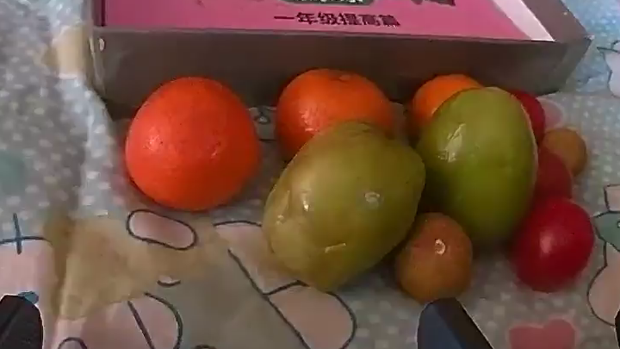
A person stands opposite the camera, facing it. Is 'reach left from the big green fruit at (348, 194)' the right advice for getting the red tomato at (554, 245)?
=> yes
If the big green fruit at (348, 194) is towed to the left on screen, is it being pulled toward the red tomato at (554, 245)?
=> no
